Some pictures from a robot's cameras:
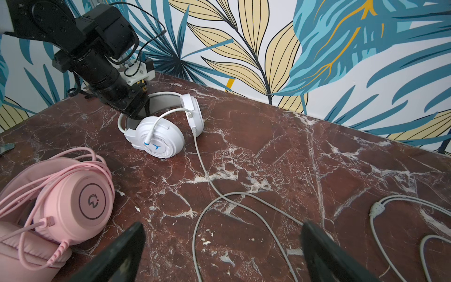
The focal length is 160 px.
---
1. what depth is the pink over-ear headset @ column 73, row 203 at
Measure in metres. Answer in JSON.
{"result_m": 0.218}
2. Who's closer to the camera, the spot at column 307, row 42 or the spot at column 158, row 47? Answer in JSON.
{"result": "spot at column 307, row 42"}
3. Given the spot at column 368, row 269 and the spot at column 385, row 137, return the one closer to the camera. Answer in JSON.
{"result": "spot at column 368, row 269"}
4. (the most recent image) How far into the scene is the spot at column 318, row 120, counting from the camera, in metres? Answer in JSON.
{"result_m": 0.457}
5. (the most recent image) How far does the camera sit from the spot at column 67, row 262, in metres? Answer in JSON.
{"result_m": 0.249}
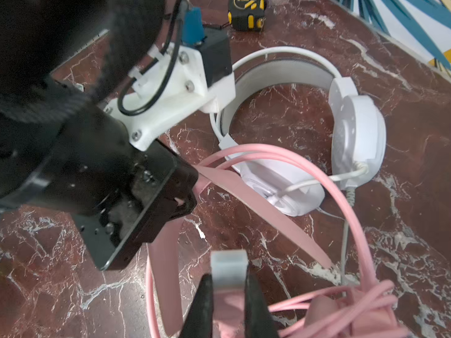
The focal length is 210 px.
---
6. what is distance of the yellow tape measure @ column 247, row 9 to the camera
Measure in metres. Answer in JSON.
{"result_m": 0.337}
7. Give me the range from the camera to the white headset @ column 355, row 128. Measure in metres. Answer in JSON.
{"result_m": 0.196}
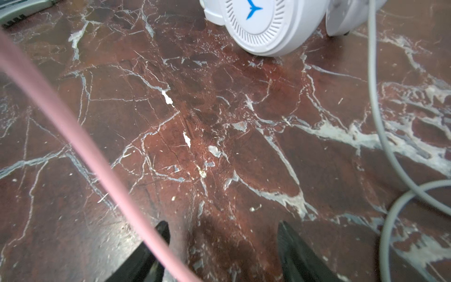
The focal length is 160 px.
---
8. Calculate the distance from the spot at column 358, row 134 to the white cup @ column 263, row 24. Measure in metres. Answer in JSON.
{"result_m": 0.117}
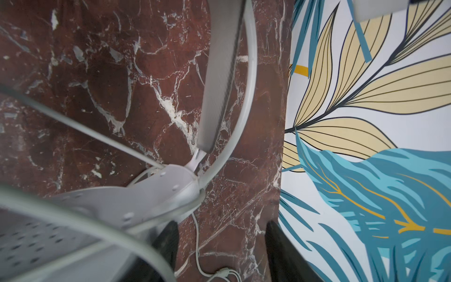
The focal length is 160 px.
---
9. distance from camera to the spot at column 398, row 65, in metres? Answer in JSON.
{"result_m": 0.277}
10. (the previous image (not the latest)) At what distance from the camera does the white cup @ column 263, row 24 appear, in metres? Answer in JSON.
{"result_m": 0.133}
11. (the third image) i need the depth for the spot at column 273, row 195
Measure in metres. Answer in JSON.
{"result_m": 0.117}
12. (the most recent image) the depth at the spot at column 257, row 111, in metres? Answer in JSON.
{"result_m": 0.340}
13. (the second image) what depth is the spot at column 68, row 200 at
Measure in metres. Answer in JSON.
{"result_m": 0.101}
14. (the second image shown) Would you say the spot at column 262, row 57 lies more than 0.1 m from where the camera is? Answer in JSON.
{"result": true}
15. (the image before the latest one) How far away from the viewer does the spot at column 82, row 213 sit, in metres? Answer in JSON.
{"result_m": 0.125}
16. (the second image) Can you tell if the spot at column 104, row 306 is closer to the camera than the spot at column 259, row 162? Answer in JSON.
{"result": false}
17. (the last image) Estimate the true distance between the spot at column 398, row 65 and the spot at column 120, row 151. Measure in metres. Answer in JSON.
{"result_m": 0.460}
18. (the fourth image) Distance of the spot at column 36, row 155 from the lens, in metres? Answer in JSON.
{"result_m": 0.150}
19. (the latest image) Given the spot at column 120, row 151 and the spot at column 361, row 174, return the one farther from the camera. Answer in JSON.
{"result": "spot at column 361, row 174"}
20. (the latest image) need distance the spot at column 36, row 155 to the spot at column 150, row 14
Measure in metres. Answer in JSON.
{"result_m": 0.182}
